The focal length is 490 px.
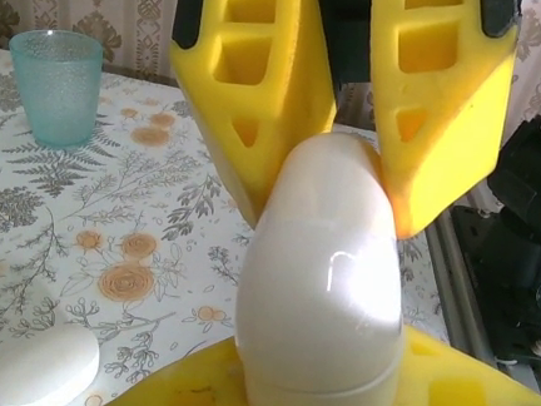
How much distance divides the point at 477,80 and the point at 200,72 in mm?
50

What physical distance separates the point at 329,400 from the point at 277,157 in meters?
0.043

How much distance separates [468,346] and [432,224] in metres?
0.155

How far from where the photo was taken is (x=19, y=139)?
0.504 metres

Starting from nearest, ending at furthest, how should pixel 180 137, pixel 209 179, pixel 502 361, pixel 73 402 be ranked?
1. pixel 73 402
2. pixel 502 361
3. pixel 209 179
4. pixel 180 137

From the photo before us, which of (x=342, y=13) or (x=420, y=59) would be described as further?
(x=342, y=13)

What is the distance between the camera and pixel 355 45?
0.143 m

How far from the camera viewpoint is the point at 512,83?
656mm

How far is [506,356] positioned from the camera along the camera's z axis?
369 mm

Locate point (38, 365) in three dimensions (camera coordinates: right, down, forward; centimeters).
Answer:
(-12.9, 9.0, 28.9)

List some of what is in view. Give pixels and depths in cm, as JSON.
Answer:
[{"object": "teal cup", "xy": [58, 87], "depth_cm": 45.4}, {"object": "white case", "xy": [321, 295], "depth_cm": 5.6}]

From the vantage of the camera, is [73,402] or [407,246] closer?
[73,402]

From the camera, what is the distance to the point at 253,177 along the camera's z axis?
0.085m

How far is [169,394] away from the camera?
0.071 meters

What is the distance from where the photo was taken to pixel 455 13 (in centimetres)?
8.2

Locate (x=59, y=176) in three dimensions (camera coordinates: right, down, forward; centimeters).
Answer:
(-19.4, -2.5, 46.8)

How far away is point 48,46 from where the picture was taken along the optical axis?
0.485 metres

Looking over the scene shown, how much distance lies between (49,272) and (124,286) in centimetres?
5.5
